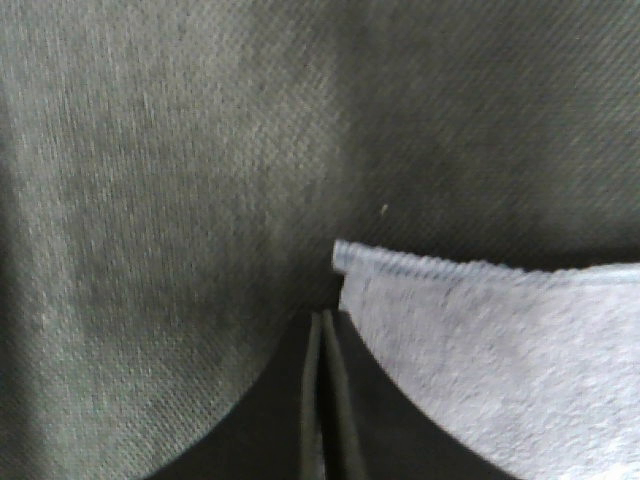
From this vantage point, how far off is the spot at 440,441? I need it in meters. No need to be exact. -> 0.07
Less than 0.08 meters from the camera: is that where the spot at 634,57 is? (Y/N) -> N
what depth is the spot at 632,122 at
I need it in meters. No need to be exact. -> 0.12
